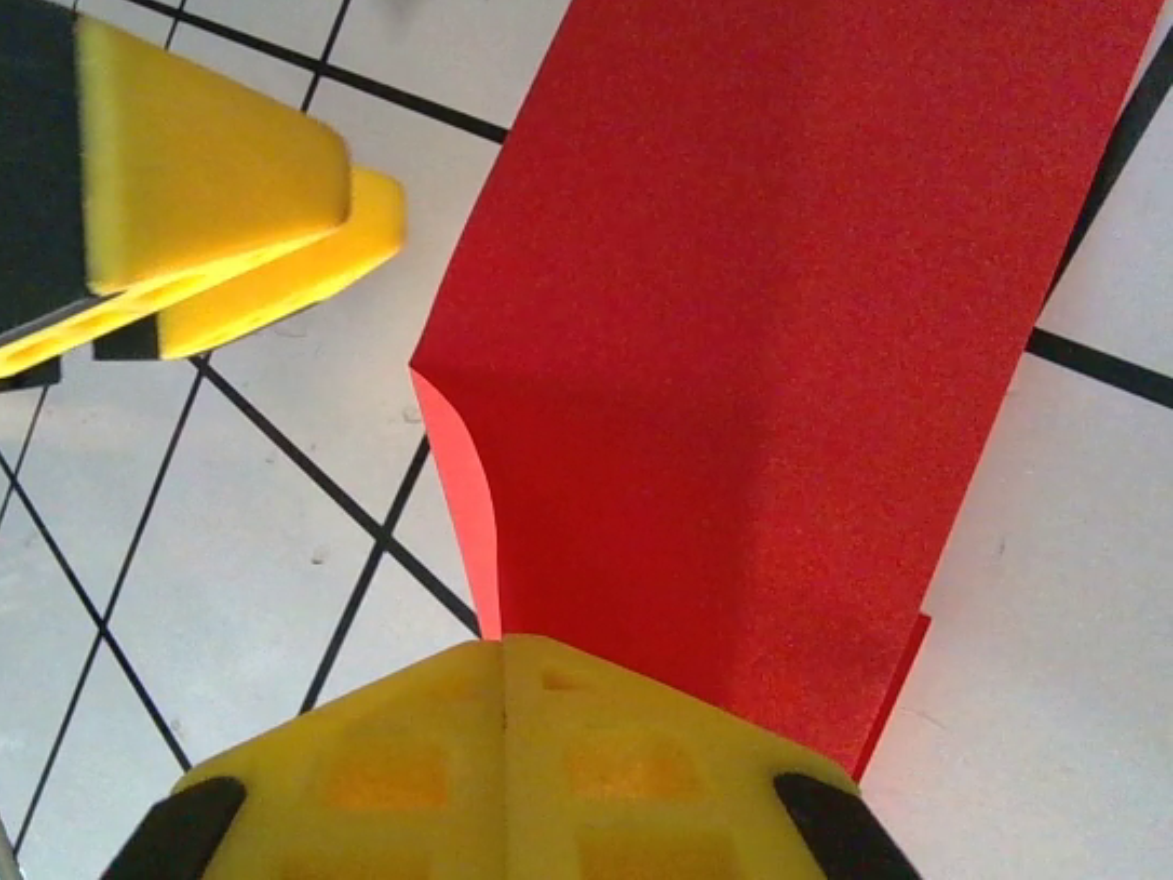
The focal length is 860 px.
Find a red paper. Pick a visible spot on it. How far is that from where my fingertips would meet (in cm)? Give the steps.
Where the fingertips would meet: at (500, 685), depth ≈ 9.3 cm
Red paper: at (733, 316), depth ≈ 15.2 cm
Forward = object depth − fingertip depth = 15.2 − 9.3 = 5.9 cm
Right of the fingertips ≈ 4.3 cm
Down from the fingertips ≈ -4.4 cm
Total distance = √(forward² + right² + down²) = √(5.9² + 4.3² + (-4.4)²) = 8.5 cm
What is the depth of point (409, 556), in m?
0.205
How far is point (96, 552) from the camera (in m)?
0.302
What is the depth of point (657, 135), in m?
0.168
